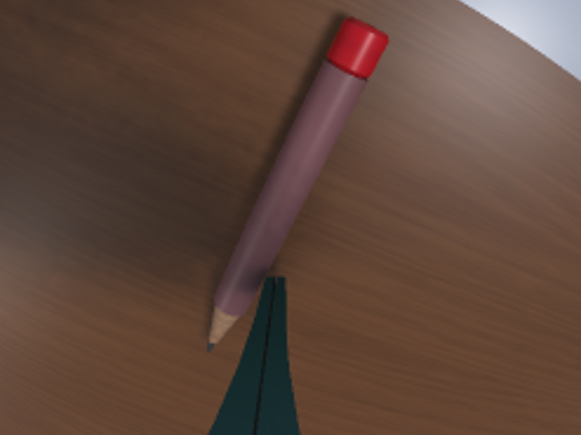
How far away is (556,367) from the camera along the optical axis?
0.439 feet

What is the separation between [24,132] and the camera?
10.7cm

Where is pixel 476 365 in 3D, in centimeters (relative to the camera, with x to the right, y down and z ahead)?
(6.3, 5.2, 13.4)

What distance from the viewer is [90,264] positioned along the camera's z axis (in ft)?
0.416

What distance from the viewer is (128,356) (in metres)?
0.147

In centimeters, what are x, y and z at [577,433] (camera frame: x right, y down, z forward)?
(13.3, 10.5, 15.7)

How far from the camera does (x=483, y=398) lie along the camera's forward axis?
0.143 metres

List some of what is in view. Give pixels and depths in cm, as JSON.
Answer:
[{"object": "pen", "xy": [297, 168], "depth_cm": 9.4}]

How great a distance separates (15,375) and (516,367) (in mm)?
211

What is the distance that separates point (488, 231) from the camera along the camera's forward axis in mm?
108

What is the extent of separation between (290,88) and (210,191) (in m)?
0.034

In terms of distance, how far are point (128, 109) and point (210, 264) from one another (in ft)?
0.158

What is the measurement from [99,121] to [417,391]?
5.24 inches

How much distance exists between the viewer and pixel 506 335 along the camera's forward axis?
12.6 centimetres

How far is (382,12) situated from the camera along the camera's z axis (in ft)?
0.278
